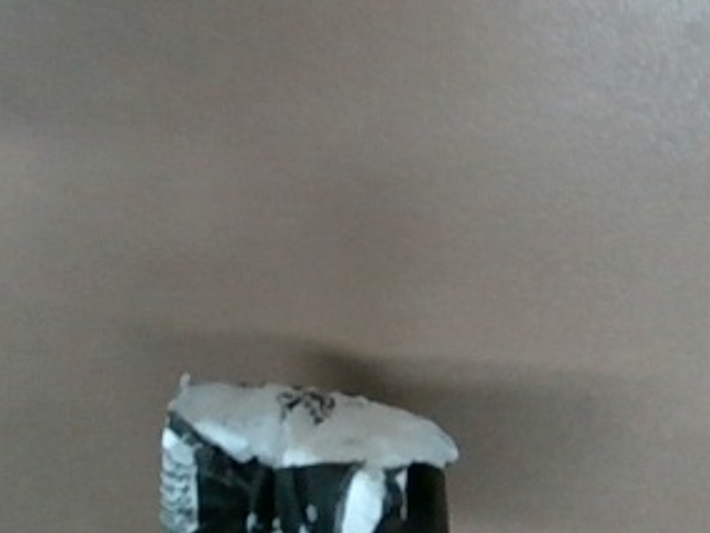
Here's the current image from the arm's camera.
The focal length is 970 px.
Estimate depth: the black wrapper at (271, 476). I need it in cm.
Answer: It's 14.4 cm away.
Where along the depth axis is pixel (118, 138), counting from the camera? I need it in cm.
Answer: 17.8 cm.
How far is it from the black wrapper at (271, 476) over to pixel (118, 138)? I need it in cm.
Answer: Straight line: 7.1 cm.
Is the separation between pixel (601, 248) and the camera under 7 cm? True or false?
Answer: false
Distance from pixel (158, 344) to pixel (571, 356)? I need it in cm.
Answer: Somewhere around 7.8 cm.
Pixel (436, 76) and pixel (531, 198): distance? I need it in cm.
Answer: About 2.8 cm.
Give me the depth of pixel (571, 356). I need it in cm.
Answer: Estimated at 18.0 cm.
